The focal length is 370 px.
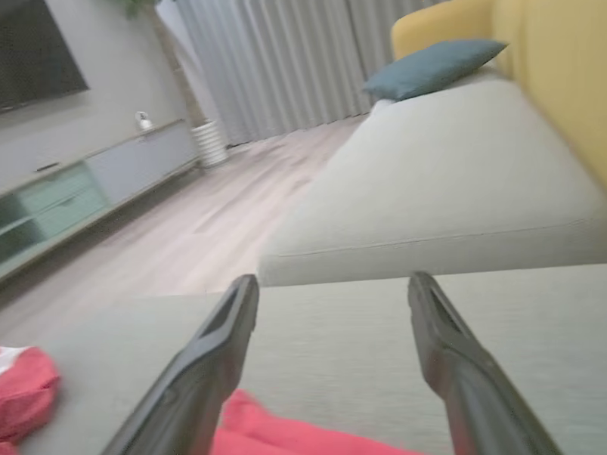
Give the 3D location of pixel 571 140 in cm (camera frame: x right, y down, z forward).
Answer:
(52.2, -17.1, 69.8)

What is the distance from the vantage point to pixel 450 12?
7.814 ft

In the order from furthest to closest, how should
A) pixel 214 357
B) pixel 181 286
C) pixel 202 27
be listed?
pixel 202 27 > pixel 181 286 > pixel 214 357

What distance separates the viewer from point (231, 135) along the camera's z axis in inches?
169.24

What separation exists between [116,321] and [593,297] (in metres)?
0.55

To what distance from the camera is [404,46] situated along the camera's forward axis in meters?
2.62

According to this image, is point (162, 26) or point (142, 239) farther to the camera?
point (162, 26)

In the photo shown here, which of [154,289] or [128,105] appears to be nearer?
[154,289]

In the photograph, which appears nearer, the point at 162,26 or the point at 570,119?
the point at 570,119

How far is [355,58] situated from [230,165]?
151.0cm

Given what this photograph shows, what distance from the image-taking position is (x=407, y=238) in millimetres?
533

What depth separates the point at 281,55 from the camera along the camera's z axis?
3.72m

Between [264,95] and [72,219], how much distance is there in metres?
2.35

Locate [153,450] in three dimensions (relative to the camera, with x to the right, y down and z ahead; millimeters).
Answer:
(-25, 37, 60)

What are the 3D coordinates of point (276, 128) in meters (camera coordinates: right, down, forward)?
(-0.285, -1.046, 4.088)

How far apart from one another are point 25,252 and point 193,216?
87.1 centimetres

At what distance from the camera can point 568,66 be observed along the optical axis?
0.72 meters

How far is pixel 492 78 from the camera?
1378 mm

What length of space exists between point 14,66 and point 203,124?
1498 mm

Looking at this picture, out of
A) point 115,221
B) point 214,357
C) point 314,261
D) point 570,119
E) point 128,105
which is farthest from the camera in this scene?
point 128,105

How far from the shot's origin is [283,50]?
3685mm

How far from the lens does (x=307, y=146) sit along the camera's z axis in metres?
3.07

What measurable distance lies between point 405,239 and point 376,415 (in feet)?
1.09
